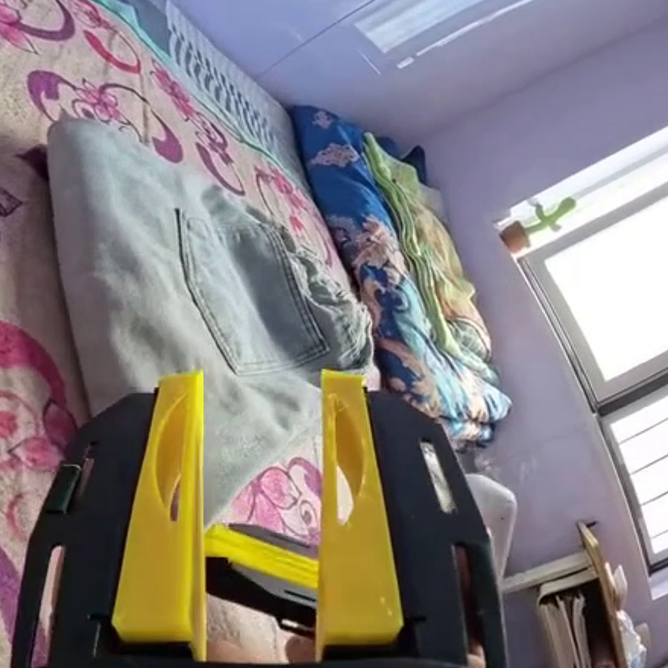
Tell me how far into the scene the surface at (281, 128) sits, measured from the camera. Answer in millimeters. The camera is 1499 mm from the surface at (281, 128).
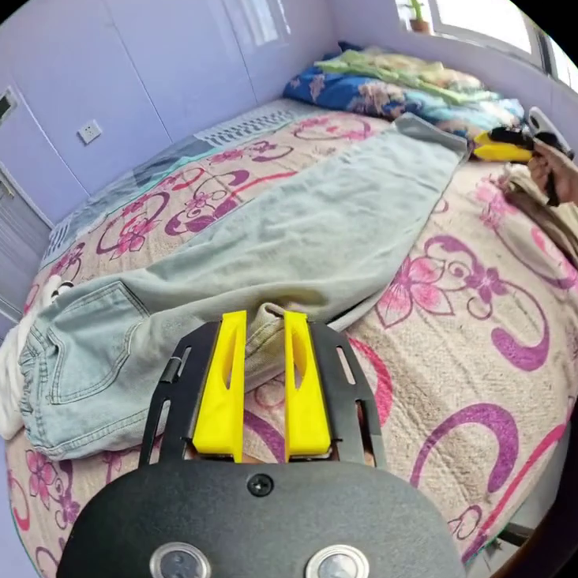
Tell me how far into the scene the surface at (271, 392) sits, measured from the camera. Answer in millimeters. The camera is 240 mm from the surface at (271, 392).
